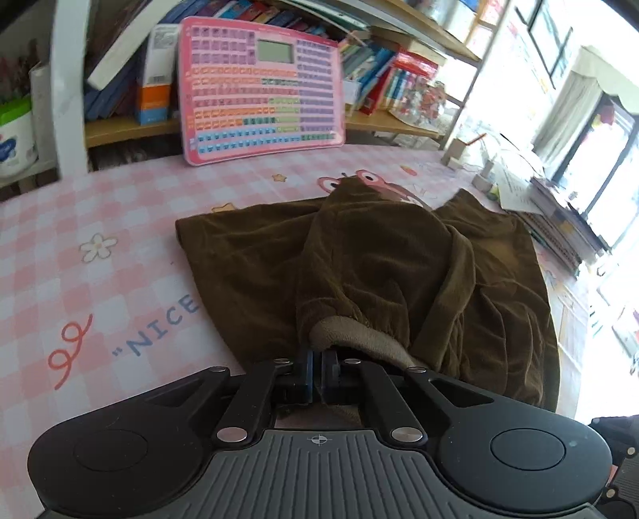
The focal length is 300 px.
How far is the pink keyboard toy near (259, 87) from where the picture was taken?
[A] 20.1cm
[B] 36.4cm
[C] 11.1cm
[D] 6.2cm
B

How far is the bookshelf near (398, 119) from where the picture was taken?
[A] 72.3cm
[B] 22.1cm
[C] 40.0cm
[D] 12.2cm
A

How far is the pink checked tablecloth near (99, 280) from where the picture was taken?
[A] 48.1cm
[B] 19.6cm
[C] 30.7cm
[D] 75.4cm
B

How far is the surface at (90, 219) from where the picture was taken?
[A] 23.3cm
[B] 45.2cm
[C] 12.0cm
A

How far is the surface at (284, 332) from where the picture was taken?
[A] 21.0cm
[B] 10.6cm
A

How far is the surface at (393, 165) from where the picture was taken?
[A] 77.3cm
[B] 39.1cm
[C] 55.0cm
C

